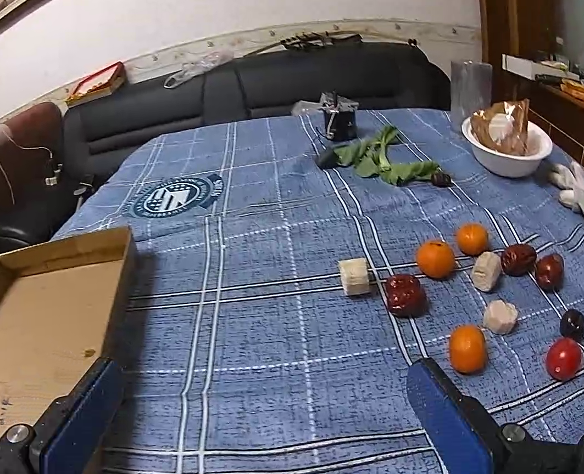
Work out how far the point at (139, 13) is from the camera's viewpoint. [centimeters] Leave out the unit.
129.2
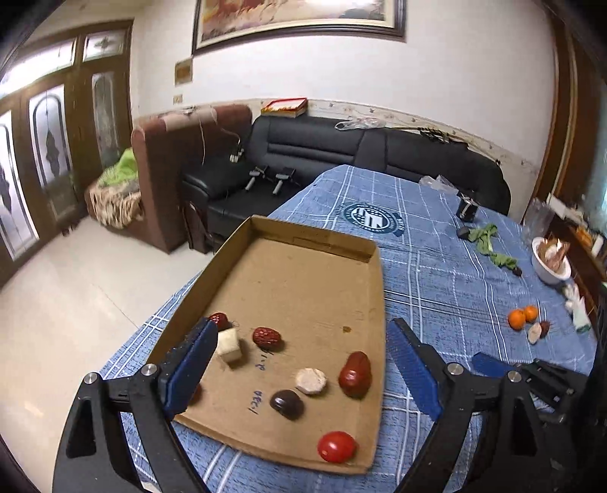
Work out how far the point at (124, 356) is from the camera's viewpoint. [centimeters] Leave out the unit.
19.2
